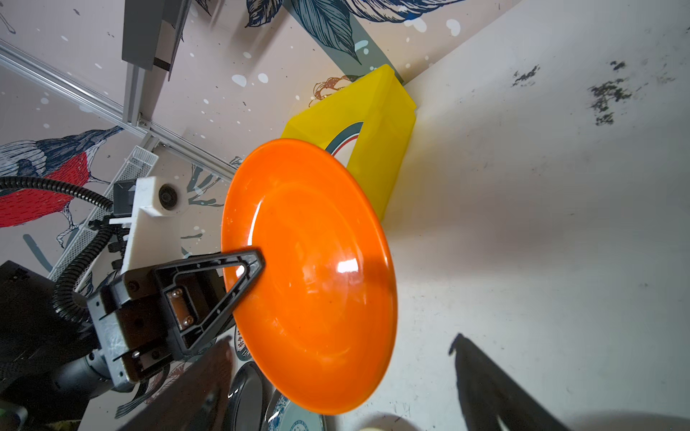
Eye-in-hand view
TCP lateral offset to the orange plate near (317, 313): 1.5 centimeters left.
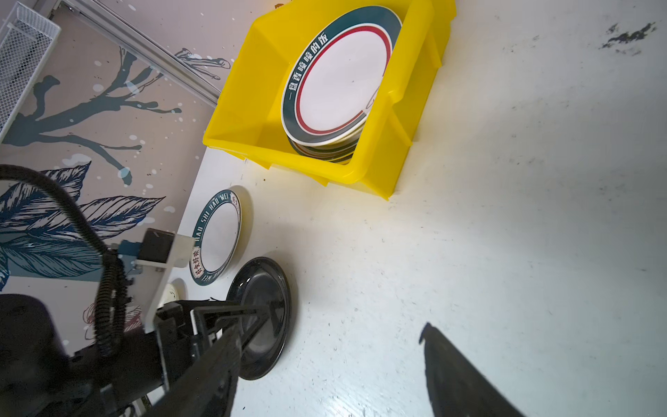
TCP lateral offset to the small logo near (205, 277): 24.6 centimeters left.
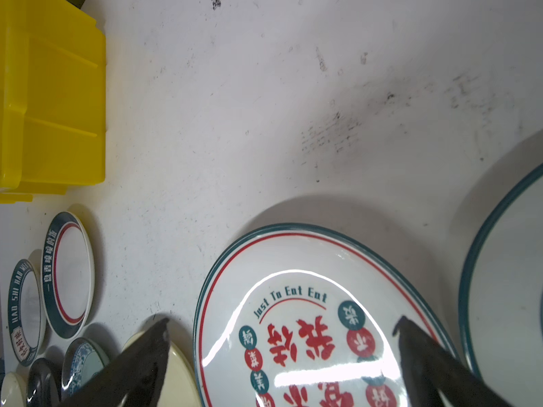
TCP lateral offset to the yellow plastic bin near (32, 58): 28.6 centimeters left.
